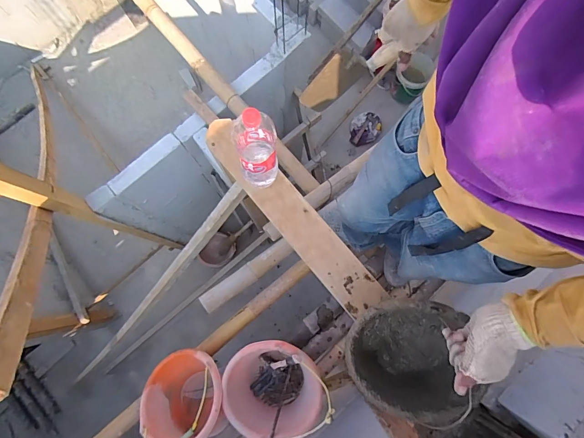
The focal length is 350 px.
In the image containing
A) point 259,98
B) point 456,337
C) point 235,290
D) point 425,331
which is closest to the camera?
point 456,337

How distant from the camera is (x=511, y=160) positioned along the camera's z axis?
24.2 centimetres

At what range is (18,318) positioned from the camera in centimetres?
73.0

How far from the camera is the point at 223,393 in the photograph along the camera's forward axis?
1.024 meters

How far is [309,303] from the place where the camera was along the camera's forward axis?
281.4 cm

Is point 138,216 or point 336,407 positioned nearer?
point 336,407

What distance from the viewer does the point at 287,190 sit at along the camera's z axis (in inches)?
35.40

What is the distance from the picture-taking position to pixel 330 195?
1333 mm

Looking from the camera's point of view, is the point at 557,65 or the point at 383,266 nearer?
the point at 557,65

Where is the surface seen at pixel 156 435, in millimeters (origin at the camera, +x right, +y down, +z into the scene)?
(-390, 625, 1006)

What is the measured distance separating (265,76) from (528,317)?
1.366 meters

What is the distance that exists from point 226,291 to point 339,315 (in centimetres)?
41.2

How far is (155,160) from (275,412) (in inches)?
42.05

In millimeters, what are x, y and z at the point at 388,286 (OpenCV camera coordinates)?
(347, 242, 1256)

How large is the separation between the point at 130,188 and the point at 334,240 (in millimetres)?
1003

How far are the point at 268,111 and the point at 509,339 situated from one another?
5.258 feet

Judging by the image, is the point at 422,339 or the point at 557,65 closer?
the point at 557,65

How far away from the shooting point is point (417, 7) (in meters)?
0.523

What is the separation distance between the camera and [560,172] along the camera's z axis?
0.715 feet

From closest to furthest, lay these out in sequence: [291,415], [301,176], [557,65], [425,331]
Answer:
[557,65] → [425,331] → [291,415] → [301,176]

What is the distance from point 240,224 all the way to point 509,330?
7.056 ft

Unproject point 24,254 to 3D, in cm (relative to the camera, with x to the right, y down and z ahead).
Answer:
(-68.9, 9.1, 89.7)

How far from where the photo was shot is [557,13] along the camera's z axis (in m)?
0.181
